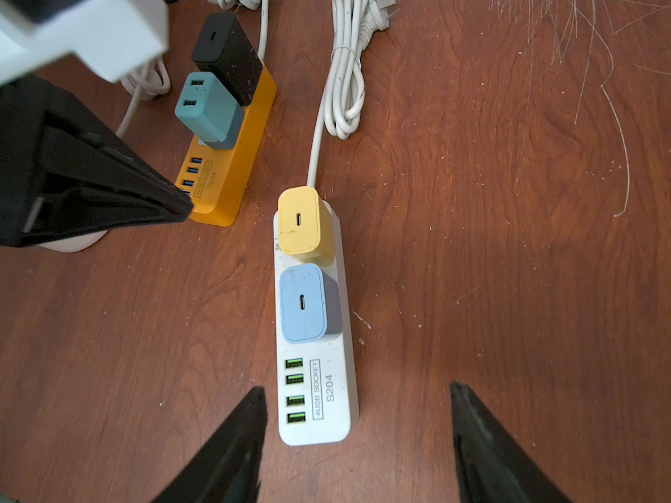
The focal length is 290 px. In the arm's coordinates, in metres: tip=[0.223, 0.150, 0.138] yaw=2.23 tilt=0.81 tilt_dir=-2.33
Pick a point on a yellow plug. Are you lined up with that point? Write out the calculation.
Yellow plug: pixel (299, 219)
Going straight down, the gripper lands at: (393, 374)
Gap right in the image ~ -0.055 m
Gap up in the image ~ 0.089 m
Image right, in the arm's axes = (cos(yaw), sin(yaw)) = (cos(2.23), sin(2.23)) = (-0.612, 0.790)
Image up, in the arm's axes = (-sin(yaw), cos(yaw)) = (-0.790, -0.612)
Move = gap right * image right + gap up * image up = -0.055 * (-0.612, 0.790) + 0.089 * (-0.790, -0.612) = (-0.037, -0.098) m
New position = tip + move = (0.223, 0.150) + (-0.037, -0.098) = (0.186, 0.052) m
Length of the move = sqrt((-0.037)**2 + (-0.098)**2) = 0.105 m
Lined up (within 0.02 m)? 0.105 >= 0.02, so no
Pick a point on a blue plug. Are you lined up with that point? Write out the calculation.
Blue plug: pixel (303, 303)
Going straight down, the gripper lands at: (393, 374)
Gap right in the image ~ -0.048 m
Gap up in the image ~ 0.040 m
Image right, in the arm's axes = (cos(yaw), sin(yaw)) = (cos(2.23), sin(2.23)) = (-0.612, 0.790)
Image up, in the arm's axes = (-sin(yaw), cos(yaw)) = (-0.790, -0.612)
Move = gap right * image right + gap up * image up = -0.048 * (-0.612, 0.790) + 0.040 * (-0.790, -0.612) = (-0.002, -0.062) m
New position = tip + move = (0.223, 0.150) + (-0.002, -0.062) = (0.221, 0.088) m
Length of the move = sqrt((-0.002)**2 + (-0.062)**2) = 0.062 m
Lined up (within 0.02 m)? 0.062 >= 0.02, so no
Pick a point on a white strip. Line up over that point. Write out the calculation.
White strip: pixel (332, 406)
Going straight down, the gripper lands at: (393, 374)
Gap right in the image ~ -0.038 m
Gap up in the image ~ -0.016 m
Image right, in the arm's axes = (cos(yaw), sin(yaw)) = (cos(2.23), sin(2.23)) = (-0.612, 0.790)
Image up, in the arm's axes = (-sin(yaw), cos(yaw)) = (-0.790, -0.612)
Move = gap right * image right + gap up * image up = -0.038 * (-0.612, 0.790) + (-0.016) * (-0.790, -0.612) = (0.036, -0.020) m
New position = tip + move = (0.223, 0.150) + (0.036, -0.020) = (0.259, 0.130) m
Length of the move = sqrt(0.036**2 + (-0.020)**2) = 0.041 m
Lined up already (within 0.02 m)? 0.041 >= 0.02, so no
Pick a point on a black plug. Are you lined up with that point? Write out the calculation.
Black plug: pixel (226, 52)
Going straight down, the gripper lands at: (393, 374)
Gap right in the image ~ -0.131 m
Gap up in the image ~ 0.236 m
Image right, in the arm's axes = (cos(yaw), sin(yaw)) = (cos(2.23), sin(2.23)) = (-0.612, 0.790)
Image up, in the arm's axes = (-sin(yaw), cos(yaw)) = (-0.790, -0.612)
Move = gap right * image right + gap up * image up = -0.131 * (-0.612, 0.790) + 0.236 * (-0.790, -0.612) = (-0.106, -0.248) m
New position = tip + move = (0.223, 0.150) + (-0.106, -0.248) = (0.117, -0.098) m
Length of the move = sqrt((-0.106)**2 + (-0.248)**2) = 0.270 m
Lined up (within 0.02 m)? 0.270 >= 0.02, so no
